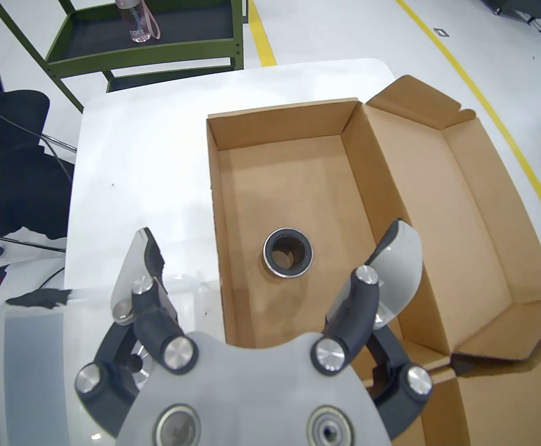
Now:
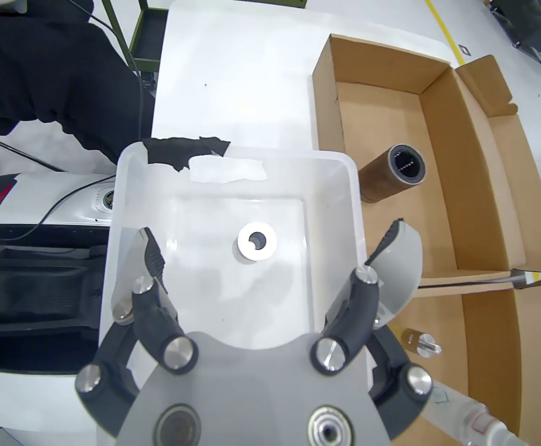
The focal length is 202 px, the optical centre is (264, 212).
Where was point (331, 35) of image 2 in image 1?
[208, 117]
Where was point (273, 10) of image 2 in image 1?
[180, 84]
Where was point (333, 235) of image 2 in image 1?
hidden
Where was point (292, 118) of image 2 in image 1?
[197, 198]
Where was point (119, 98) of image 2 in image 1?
[57, 201]
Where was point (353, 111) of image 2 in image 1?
[261, 175]
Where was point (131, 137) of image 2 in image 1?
hidden
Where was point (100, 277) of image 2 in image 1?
hidden
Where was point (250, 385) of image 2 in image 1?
on the gripper
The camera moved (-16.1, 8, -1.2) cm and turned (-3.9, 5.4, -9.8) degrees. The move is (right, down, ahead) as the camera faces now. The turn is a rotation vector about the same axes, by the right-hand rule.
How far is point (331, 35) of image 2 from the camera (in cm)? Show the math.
In image 1: (208, 117)
Lens distortion: too large to triangulate
Depth by eye ≈ 25.3 cm
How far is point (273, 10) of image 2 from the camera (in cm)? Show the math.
In image 1: (180, 84)
Lens distortion: too large to triangulate
Depth by eye ≈ 34.4 cm
